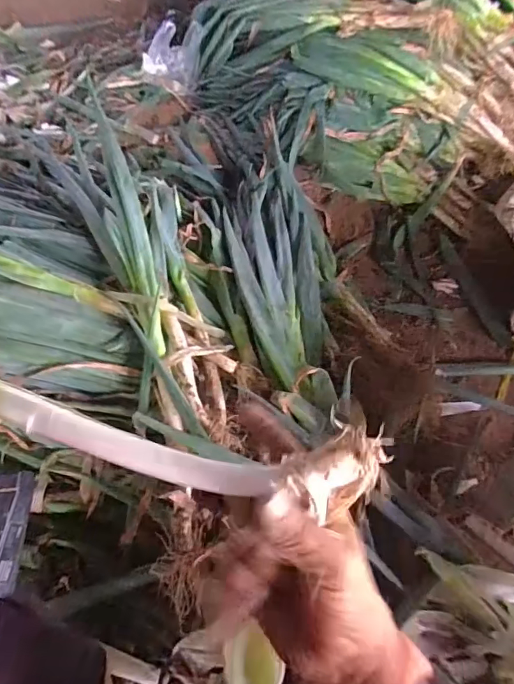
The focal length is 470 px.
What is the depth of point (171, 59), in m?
1.40
